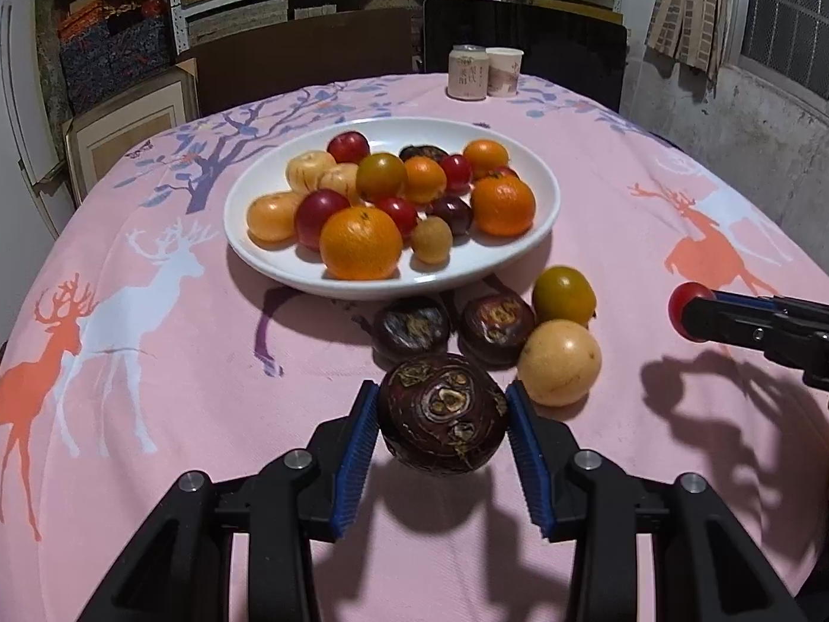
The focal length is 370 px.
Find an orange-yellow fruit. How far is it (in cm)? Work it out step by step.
Position in the image: (359, 243)
Edge pixels: (319, 243), (402, 243)
Size in pixels = 402 - 319 = 83 px
Physical size ~ 4.6 cm
Depth = focal length * physical size / size in pixels = 370 * 4.6 / 83 = 20.5 cm
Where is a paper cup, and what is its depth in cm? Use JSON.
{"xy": [504, 58], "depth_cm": 49.7}
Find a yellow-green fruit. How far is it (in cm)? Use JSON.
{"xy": [563, 294], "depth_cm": 18.6}
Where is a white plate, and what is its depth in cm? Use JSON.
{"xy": [405, 133], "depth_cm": 34.9}
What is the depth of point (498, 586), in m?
0.11
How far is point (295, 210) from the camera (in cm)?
21.9
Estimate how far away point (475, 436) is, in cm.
10.1
